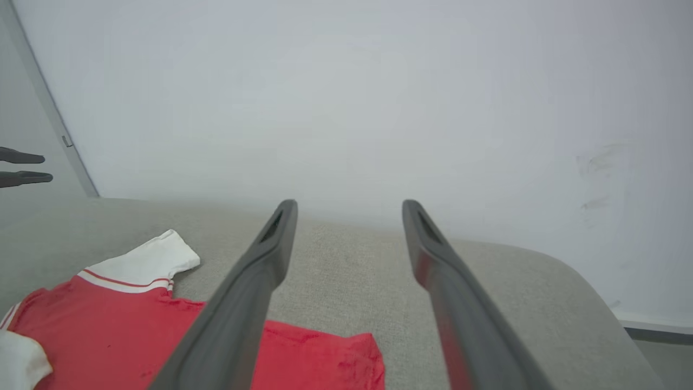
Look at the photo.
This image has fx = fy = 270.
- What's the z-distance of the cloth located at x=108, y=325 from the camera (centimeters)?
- Estimated at 29.4cm.
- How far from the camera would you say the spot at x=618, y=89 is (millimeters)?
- Maybe 421mm.
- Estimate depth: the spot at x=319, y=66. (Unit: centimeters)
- Maybe 53.3cm.
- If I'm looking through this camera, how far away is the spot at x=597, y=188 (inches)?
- It's roughly 19.5in from the lens.
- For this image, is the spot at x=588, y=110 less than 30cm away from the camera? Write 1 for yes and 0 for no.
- 0
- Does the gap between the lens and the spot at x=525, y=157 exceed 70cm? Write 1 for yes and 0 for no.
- 0
